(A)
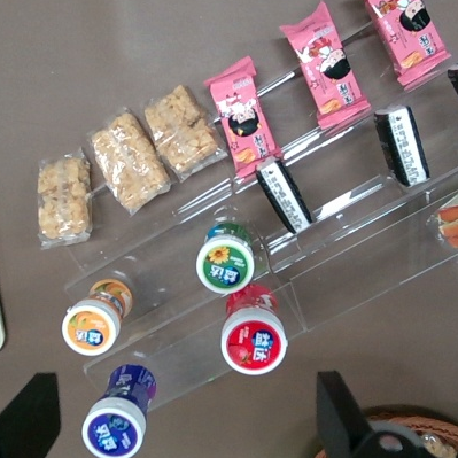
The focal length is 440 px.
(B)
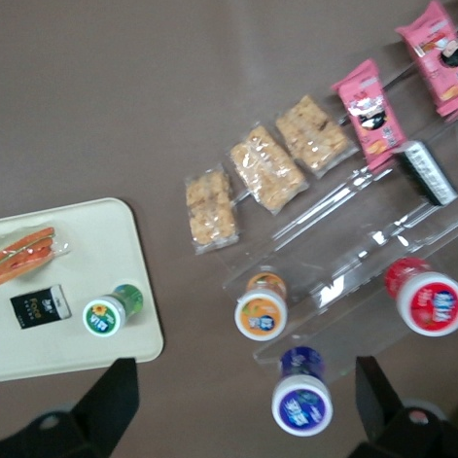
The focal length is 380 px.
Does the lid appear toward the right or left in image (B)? right
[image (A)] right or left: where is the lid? left
